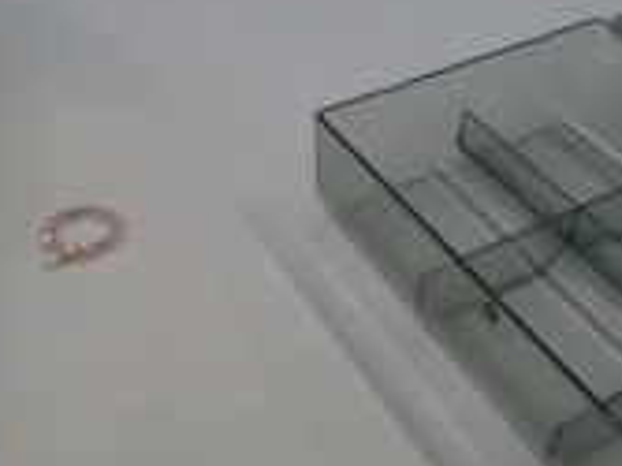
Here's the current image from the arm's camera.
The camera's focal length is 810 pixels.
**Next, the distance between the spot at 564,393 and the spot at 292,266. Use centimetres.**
11 cm

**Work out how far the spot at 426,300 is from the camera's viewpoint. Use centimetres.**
24 cm

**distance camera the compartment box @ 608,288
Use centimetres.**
26 cm

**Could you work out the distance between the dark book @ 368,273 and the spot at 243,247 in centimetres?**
This photo doesn't show any dark book.

